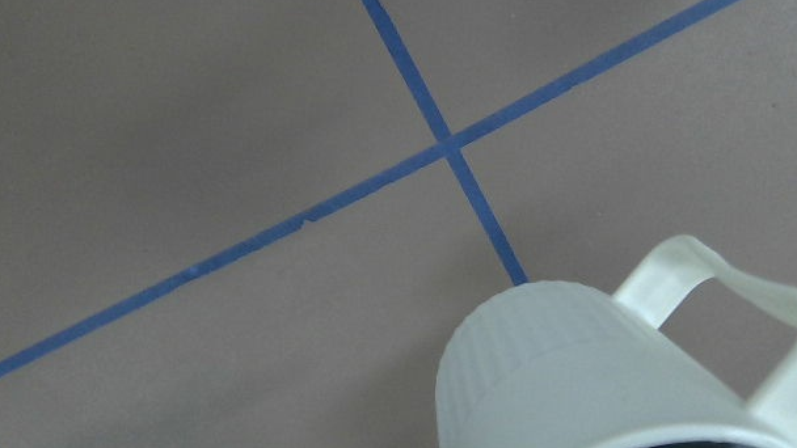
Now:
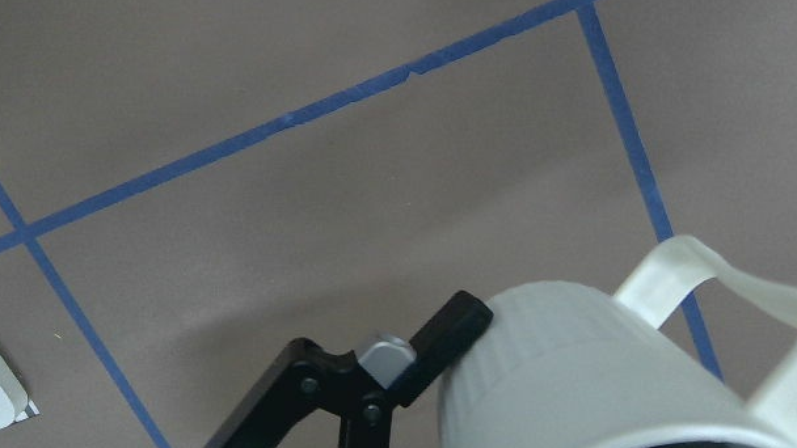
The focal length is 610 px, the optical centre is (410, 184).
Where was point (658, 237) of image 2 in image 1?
hidden
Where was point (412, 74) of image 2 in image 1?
[306, 221]
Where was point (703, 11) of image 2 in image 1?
[555, 149]
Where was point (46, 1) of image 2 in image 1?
out of view
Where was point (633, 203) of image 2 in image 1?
hidden
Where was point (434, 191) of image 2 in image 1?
[339, 321]
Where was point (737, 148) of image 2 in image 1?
[600, 259]
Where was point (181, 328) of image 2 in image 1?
out of view
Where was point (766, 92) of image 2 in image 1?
[617, 211]
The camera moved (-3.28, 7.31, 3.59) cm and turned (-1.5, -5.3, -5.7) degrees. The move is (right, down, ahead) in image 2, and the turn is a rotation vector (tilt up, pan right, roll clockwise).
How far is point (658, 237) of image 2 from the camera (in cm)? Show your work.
Match in image 1: hidden, so can't triangulate
Estimated depth: about 37.3 cm
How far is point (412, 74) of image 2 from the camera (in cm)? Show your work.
Match in image 1: (306, 221)
Lens distortion: small
Corrected for the turn = (306, 221) rotated by (1.5, 5.3, 5.7) degrees = (361, 197)
Disparity in y = 197 - 74 = 123 px
Pixels from centre = 197 - 184 = 13 px
Depth = (focal length * move down - pixels from centre * move ahead) / disparity = (610 * 7.31 - 13 * 3.59) / 123 = (4459.1 - 46.67) / 123 = 4412.43 / 123 = 35.9 cm
